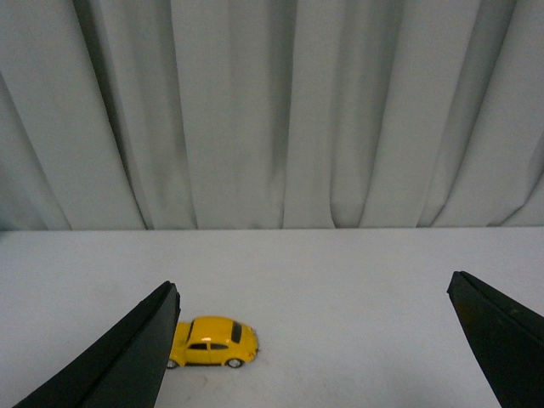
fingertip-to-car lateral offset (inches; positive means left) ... 2.7
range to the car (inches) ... 13.5
